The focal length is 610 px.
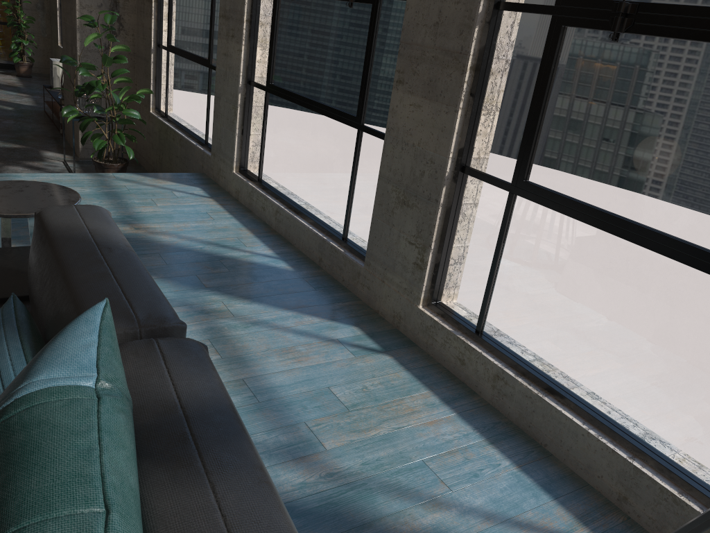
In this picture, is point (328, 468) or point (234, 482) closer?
point (234, 482)

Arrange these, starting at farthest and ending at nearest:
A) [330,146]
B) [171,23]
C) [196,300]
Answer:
[171,23] > [330,146] > [196,300]

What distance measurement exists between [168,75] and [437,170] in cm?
408

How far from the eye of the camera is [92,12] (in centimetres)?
607

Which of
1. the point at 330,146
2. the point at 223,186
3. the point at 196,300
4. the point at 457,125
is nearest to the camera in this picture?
the point at 457,125

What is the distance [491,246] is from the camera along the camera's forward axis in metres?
2.44

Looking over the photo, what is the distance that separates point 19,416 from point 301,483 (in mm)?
1191

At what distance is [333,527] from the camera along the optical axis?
5.63ft

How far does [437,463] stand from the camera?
2035 millimetres

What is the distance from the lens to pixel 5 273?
1995 mm

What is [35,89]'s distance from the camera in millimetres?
9928

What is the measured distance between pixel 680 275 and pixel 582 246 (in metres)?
0.35

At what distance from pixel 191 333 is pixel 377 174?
1184 mm

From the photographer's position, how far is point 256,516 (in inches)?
32.3

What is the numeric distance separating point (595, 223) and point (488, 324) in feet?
2.13

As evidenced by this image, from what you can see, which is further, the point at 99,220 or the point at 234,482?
the point at 99,220

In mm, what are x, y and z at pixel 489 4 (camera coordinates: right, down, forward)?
(503, -981, 2305)

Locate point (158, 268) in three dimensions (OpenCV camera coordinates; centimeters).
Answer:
(-101, 1, 314)

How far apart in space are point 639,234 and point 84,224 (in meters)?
1.63

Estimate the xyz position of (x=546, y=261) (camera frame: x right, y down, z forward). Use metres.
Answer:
(0.69, -0.02, 2.21)

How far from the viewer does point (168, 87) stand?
5.83m

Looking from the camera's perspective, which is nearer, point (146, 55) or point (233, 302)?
point (233, 302)

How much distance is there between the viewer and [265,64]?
4021 millimetres
